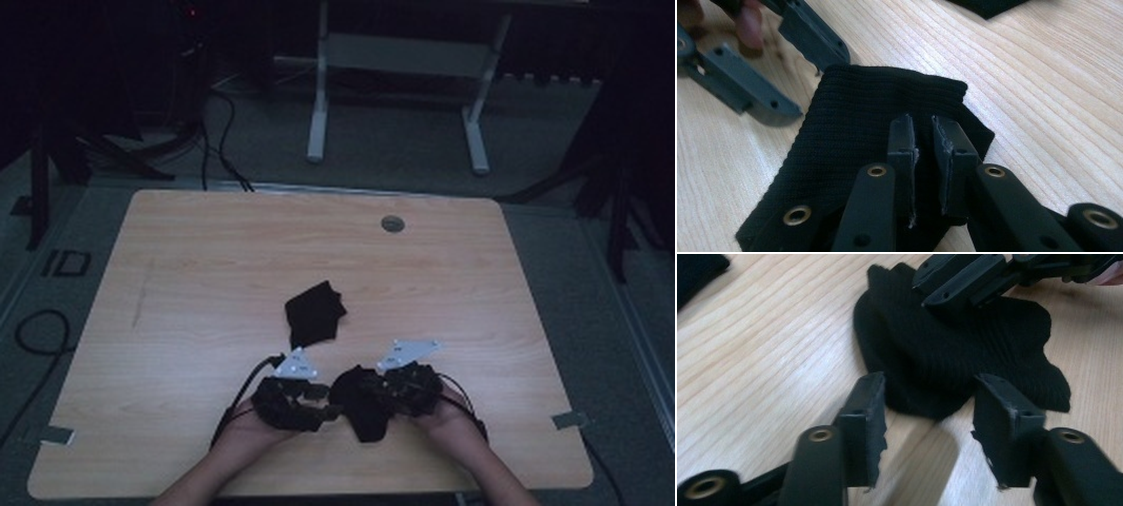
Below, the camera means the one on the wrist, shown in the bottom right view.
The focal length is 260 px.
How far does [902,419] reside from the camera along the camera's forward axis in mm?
109

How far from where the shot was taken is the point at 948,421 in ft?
0.373

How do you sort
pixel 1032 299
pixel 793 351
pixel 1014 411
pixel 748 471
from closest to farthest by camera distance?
pixel 1014 411, pixel 748 471, pixel 793 351, pixel 1032 299

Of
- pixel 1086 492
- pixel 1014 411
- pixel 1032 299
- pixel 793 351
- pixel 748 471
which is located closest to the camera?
pixel 1086 492

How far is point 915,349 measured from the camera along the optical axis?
104 millimetres

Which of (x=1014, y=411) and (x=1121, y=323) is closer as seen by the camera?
(x=1014, y=411)

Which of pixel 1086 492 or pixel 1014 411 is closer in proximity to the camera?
pixel 1086 492

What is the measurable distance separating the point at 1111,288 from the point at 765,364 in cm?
28.9

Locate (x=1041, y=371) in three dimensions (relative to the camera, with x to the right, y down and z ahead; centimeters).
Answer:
(7.5, -0.4, 13.3)

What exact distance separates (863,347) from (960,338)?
48 millimetres

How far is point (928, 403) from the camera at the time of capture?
0.105 metres

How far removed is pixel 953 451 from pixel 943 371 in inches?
1.43

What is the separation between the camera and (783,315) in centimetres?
12.5

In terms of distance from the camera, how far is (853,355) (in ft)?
0.393

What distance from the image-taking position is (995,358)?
5.02 inches

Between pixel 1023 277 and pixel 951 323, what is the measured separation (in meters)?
0.038

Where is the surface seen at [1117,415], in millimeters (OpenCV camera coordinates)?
(130, 21, 147)

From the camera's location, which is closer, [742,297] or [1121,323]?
[742,297]

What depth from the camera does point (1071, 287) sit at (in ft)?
0.694

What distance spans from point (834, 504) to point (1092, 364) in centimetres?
18.6

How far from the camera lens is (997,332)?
0.139m

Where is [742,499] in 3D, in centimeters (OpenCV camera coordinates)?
(-3.3, 2.5, 5.4)

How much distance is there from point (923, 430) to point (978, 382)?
37 millimetres
